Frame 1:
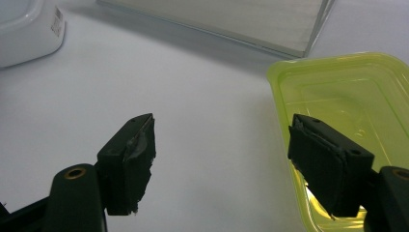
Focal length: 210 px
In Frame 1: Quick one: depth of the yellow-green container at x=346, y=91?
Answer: About 8.7 in.
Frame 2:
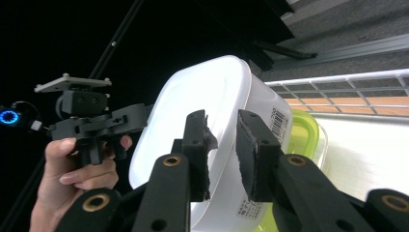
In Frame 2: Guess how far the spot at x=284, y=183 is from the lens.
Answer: About 2.5 in.
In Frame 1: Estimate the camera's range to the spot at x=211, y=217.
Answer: About 7.1 in.
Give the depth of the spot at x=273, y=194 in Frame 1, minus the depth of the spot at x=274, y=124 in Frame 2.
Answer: 1.4 in.
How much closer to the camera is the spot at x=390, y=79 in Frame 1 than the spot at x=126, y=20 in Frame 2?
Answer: 34.4 in.
